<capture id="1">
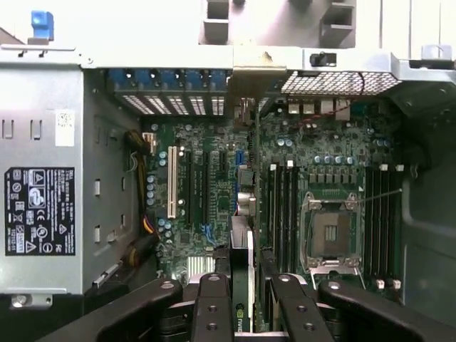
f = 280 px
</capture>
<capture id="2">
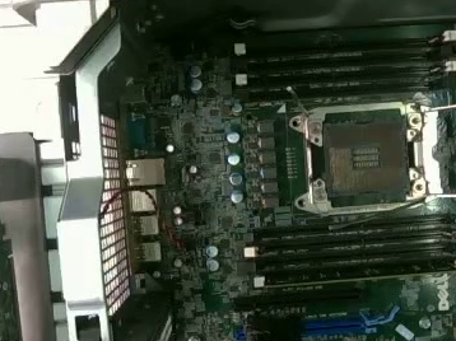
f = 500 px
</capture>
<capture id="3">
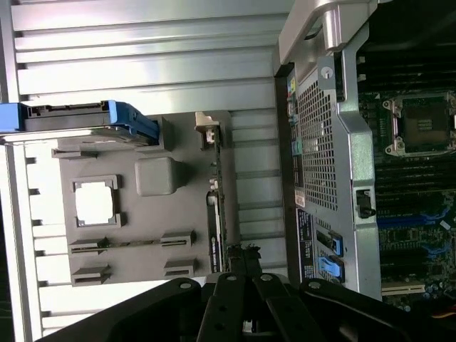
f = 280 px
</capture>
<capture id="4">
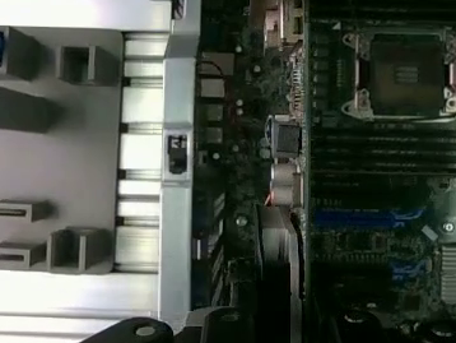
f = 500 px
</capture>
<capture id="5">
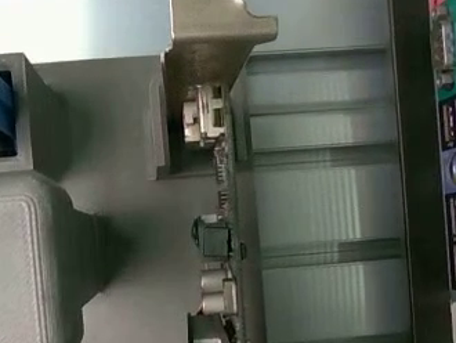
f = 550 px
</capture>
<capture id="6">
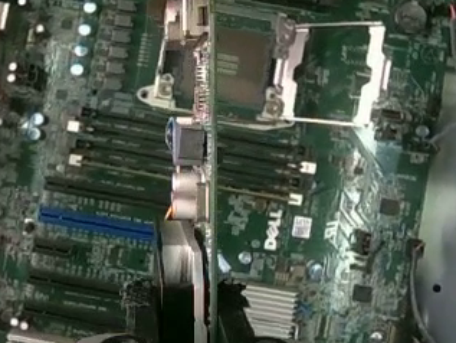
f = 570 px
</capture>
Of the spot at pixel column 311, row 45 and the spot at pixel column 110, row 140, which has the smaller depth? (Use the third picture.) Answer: The spot at pixel column 110, row 140 is closer.
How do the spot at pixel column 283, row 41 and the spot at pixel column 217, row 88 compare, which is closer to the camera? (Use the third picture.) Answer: Should be the spot at pixel column 283, row 41.
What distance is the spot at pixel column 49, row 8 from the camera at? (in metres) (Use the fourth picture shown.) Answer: The spot at pixel column 49, row 8 sits about 0.434 metres away.
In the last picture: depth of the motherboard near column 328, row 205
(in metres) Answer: Looks like 0.378 metres.
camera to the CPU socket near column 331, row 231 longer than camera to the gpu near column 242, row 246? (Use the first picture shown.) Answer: Yes
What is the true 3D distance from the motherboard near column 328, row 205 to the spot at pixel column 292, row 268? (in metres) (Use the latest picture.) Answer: My estimate is 0.047 metres.
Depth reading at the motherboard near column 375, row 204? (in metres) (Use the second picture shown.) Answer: Maybe 0.349 metres.
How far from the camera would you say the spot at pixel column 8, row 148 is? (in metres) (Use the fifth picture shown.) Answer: Somewhere near 0.175 metres.
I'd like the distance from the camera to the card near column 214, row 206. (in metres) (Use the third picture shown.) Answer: That's 0.277 metres.
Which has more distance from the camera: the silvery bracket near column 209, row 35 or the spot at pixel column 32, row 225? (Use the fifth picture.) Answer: The silvery bracket near column 209, row 35 sits farther back.
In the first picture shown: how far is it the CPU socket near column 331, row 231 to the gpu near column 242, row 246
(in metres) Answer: About 0.247 metres, straight-line.
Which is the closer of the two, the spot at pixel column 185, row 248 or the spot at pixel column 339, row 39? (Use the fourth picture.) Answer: The spot at pixel column 185, row 248 is closer to the camera.
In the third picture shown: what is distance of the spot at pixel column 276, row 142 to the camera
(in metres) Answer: Roughly 0.356 metres.
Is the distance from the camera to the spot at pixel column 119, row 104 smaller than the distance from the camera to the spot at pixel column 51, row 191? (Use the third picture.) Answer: Yes
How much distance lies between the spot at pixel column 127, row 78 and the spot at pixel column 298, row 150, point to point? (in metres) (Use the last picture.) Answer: Approximately 0.119 metres.
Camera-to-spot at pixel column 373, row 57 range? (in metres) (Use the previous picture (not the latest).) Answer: Roughly 0.235 metres from the viewpoint.
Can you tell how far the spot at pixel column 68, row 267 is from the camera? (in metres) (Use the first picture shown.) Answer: I'd estimate 0.202 metres.
